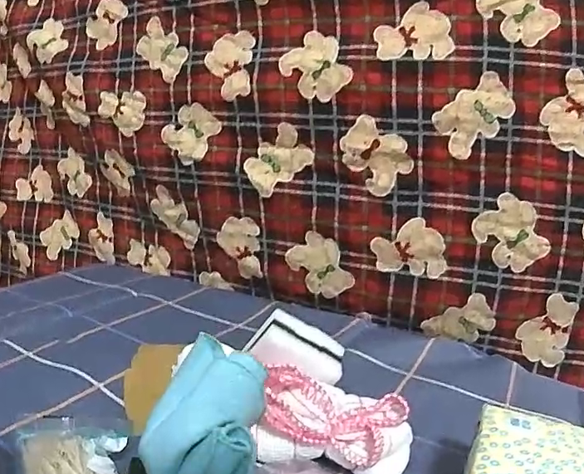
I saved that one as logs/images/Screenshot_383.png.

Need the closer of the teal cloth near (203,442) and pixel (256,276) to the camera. The teal cloth near (203,442).
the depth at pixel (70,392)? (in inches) 12.6 in.
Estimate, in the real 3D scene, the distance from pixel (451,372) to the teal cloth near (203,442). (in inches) 15.0 in.
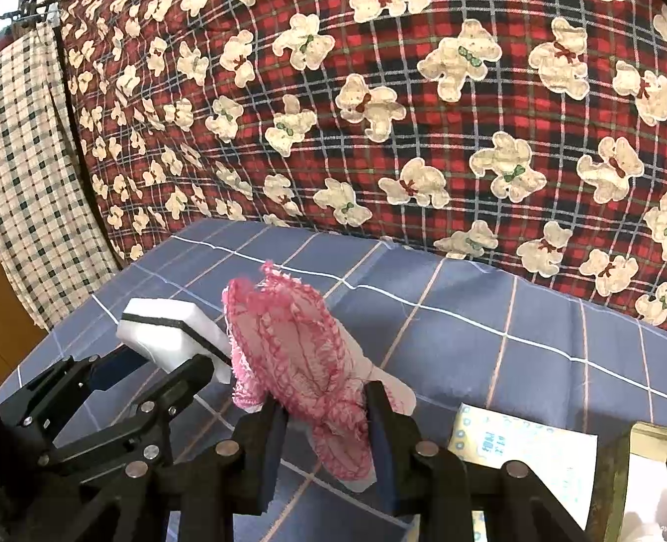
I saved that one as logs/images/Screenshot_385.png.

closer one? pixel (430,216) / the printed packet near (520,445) The printed packet near (520,445).
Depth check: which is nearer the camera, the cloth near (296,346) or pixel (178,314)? The cloth near (296,346).
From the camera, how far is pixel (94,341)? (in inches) 11.4 in.
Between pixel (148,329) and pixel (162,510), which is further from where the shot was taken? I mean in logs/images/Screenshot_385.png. Pixel (148,329).
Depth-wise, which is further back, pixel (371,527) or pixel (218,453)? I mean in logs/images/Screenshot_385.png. Pixel (371,527).
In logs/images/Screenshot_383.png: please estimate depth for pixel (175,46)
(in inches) 21.6 in.
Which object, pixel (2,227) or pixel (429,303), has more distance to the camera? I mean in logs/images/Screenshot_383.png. Pixel (2,227).
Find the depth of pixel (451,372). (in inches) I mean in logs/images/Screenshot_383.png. 16.8 in.
